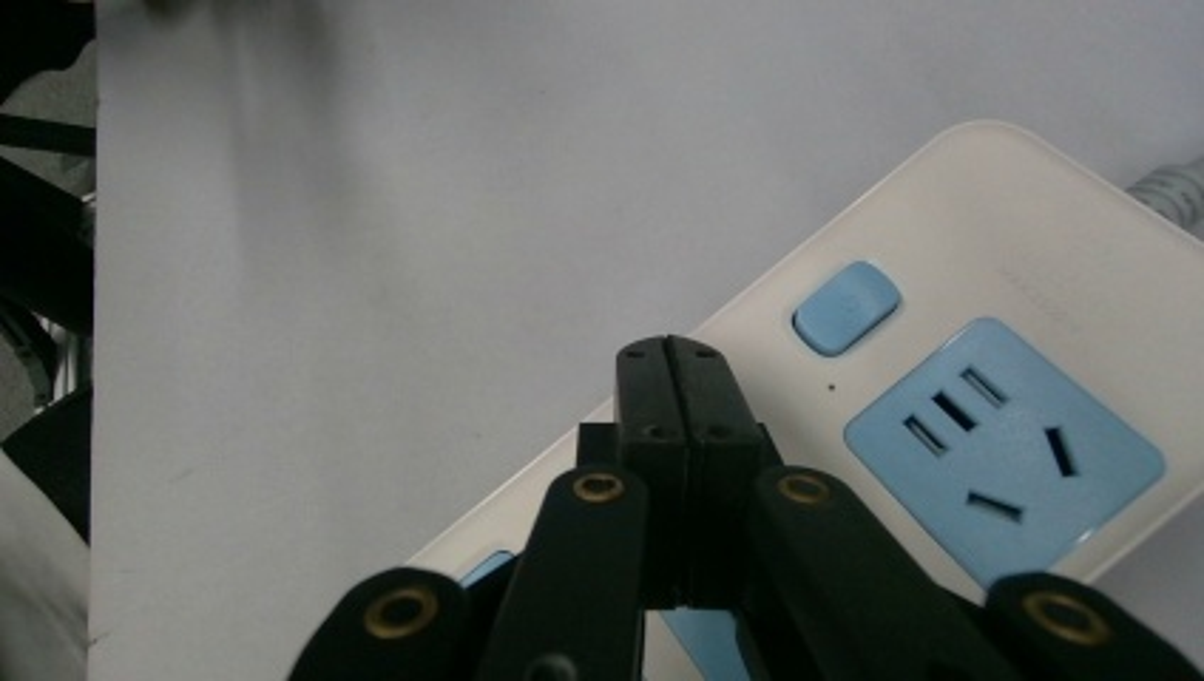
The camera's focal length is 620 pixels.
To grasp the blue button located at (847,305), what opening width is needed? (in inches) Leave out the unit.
0.5
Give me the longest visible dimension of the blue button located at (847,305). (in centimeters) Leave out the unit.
1.9
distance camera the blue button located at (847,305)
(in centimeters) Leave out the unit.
11.1
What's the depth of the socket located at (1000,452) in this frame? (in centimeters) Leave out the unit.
9.8
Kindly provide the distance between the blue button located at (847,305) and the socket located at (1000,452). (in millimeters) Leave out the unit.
34
